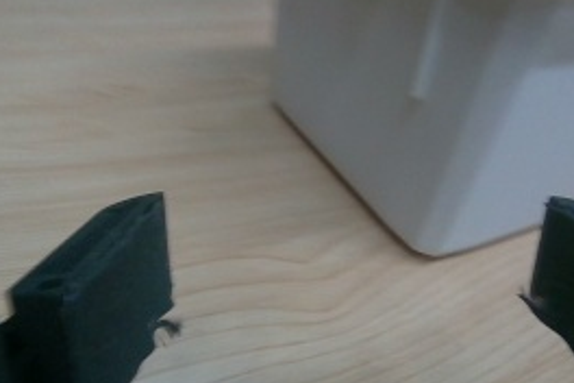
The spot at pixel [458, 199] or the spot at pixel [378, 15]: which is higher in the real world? the spot at pixel [378, 15]
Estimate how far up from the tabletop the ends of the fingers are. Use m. 0.07 metres
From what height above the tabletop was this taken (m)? 0.14 metres
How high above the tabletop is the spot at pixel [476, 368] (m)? 0.00 metres
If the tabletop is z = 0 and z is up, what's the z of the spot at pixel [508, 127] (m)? 0.07 metres
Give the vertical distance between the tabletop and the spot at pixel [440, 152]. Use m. 0.05 metres
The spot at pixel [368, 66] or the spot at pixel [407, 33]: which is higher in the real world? the spot at pixel [407, 33]
